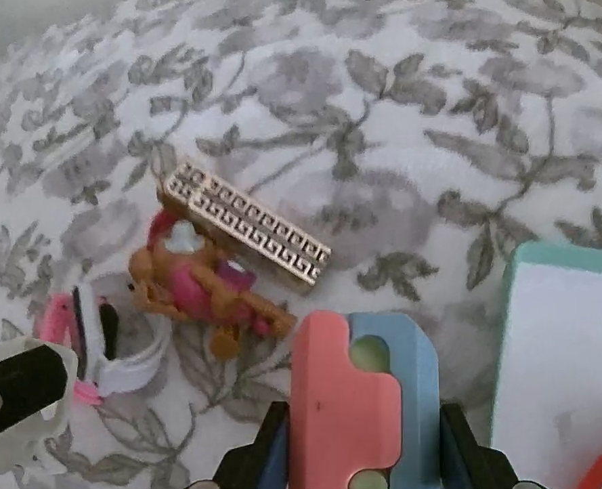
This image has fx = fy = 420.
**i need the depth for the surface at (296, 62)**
0.274 m

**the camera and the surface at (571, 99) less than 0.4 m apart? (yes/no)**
yes

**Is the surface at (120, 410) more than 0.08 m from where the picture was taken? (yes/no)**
yes

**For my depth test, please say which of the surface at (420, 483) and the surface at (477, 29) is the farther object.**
the surface at (477, 29)

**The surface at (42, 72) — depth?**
0.427 m

